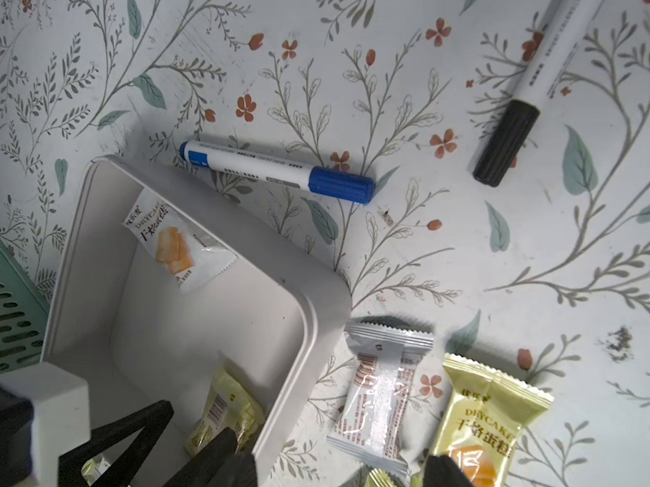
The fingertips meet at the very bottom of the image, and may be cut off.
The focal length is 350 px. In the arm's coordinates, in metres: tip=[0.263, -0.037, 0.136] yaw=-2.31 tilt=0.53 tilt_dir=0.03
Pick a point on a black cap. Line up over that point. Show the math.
Black cap: pixel (520, 116)
Where the gripper would land: (423, 345)
Gap right in the image: about 0.046 m
Gap up in the image: about 0.114 m
Image right, in the arm's axes = (cos(yaw), sin(yaw)) = (cos(-2.31), sin(-2.31)) = (-0.674, -0.739)
Image up, in the arm's axes = (-sin(yaw), cos(yaw)) = (0.739, -0.674)
Move = gap right * image right + gap up * image up = 0.046 * (-0.674, -0.739) + 0.114 * (0.739, -0.674) = (0.053, -0.111) m
Goal = tip + move = (0.263, -0.037) + (0.053, -0.111) = (0.316, -0.148) m
Distance to move = sqrt(0.053^2 + (-0.111)^2) = 0.123 m
Lined up to begin with (within 0.02 m)? 0.123 >= 0.02, so no
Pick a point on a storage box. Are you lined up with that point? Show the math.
Storage box: pixel (140, 336)
Where the gripper would land: (423, 345)
Gap right in the image: about -0.240 m
Gap up in the image: about -0.020 m, ignoring height (the point only appears above the landing spot because of the viewpoint)
Image right, in the arm's axes = (cos(yaw), sin(yaw)) = (cos(-2.31), sin(-2.31)) = (-0.674, -0.739)
Image up, in the arm's axes = (-sin(yaw), cos(yaw)) = (0.739, -0.674)
Move = gap right * image right + gap up * image up = -0.240 * (-0.674, -0.739) + (-0.020) * (0.739, -0.674) = (0.147, 0.191) m
Goal = tip + move = (0.263, -0.037) + (0.147, 0.191) = (0.410, 0.154) m
Distance to move = sqrt(0.147^2 + 0.191^2) = 0.241 m
Lined up (within 0.02 m)? 0.241 >= 0.02, so no
